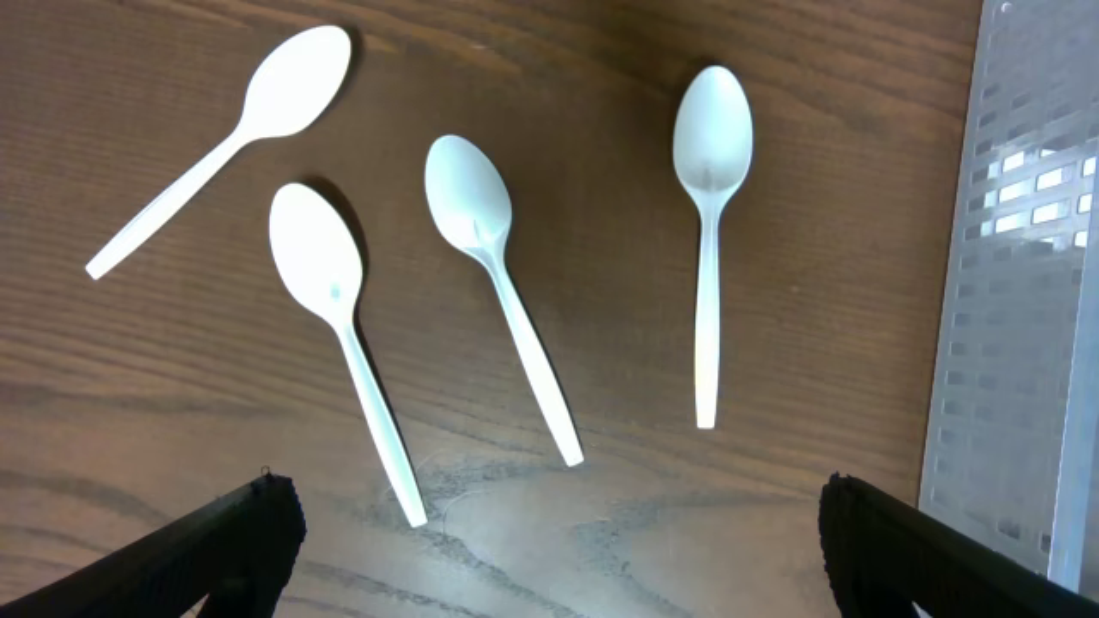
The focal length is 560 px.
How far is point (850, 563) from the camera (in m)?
0.086
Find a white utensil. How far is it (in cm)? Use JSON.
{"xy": [303, 69], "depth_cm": 26.0}
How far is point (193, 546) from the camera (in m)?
0.069
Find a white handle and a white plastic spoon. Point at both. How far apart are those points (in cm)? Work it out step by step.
White handle: at (375, 411), depth ~ 26.4 cm
White plastic spoon: at (711, 148), depth ~ 26.1 cm
Gap in the image plane ~ 20.1 cm
Depth gap = 26.4 - 26.1 = 0.3 cm
Total distance = sqrt(gap in the image plane**2 + depth gap**2) = sqrt(20.1**2 + 0.3**2) = 20.1 cm
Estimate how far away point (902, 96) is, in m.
0.274
